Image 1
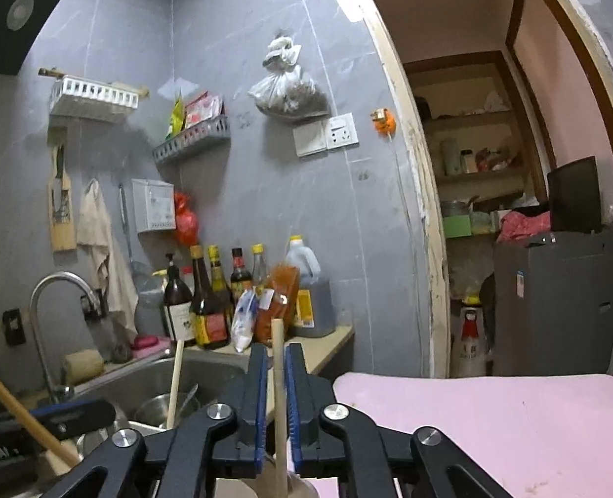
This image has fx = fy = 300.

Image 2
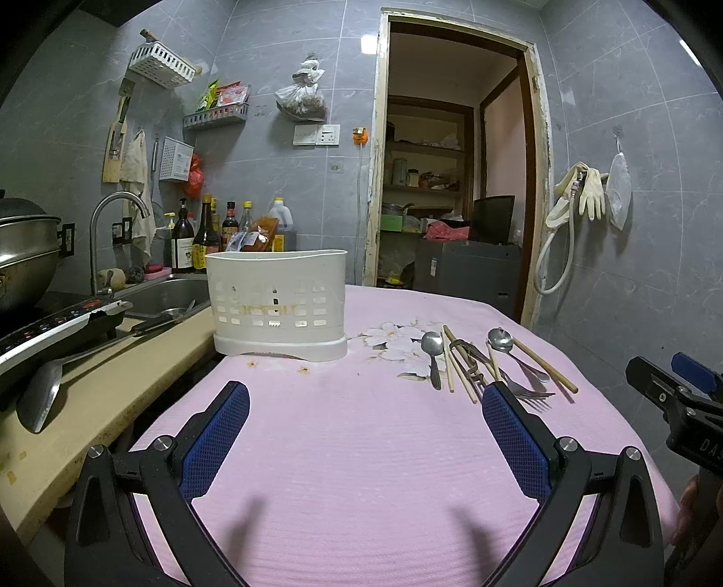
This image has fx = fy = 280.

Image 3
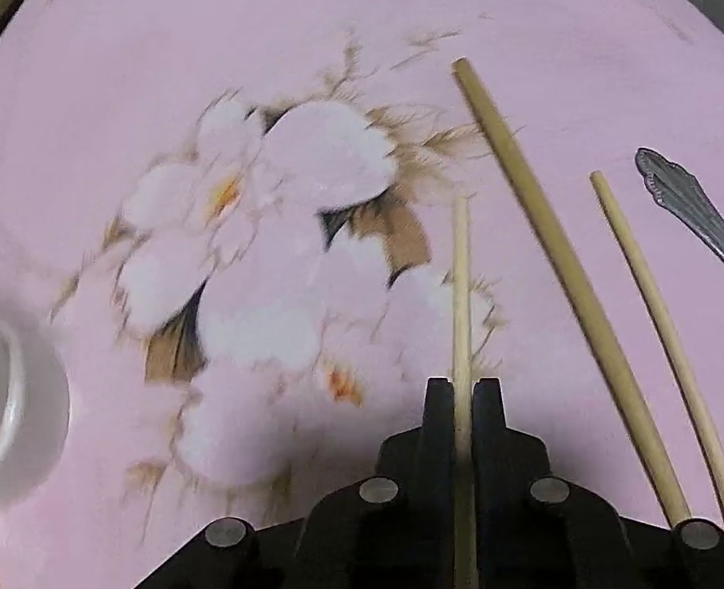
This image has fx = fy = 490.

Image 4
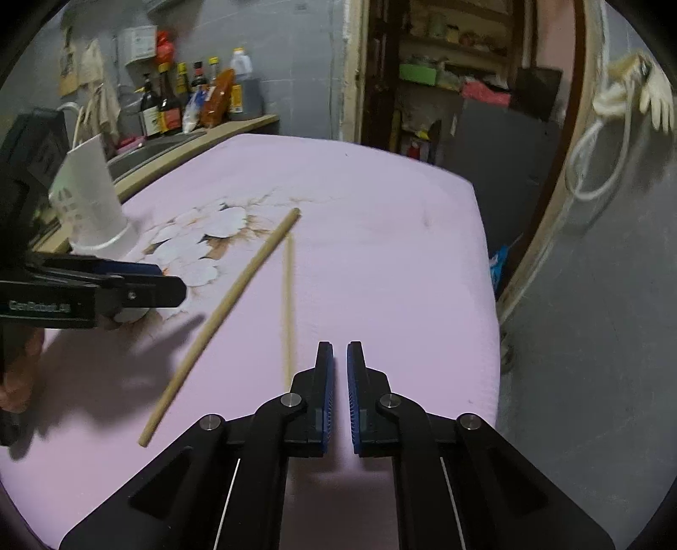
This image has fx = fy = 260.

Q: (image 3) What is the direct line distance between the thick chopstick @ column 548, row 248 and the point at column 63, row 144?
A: approximately 20.2 centimeters
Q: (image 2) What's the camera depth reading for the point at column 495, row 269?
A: approximately 138.4 centimeters
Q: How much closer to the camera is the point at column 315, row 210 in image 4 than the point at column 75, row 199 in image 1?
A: 37.0 centimeters
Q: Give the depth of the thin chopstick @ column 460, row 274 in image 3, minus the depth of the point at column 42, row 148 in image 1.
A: -38.8 centimeters
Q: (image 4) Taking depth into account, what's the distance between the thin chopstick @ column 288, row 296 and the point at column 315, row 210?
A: approximately 11.5 centimeters
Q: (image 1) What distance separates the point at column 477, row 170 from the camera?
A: approximately 170.7 centimeters
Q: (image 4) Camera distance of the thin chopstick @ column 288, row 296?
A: approximately 17.6 centimeters
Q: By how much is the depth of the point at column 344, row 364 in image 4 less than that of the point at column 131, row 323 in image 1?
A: 53.2 centimeters
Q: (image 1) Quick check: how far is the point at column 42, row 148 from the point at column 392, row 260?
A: approximately 95.5 centimeters
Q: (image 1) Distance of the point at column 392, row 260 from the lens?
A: approximately 73.6 centimeters
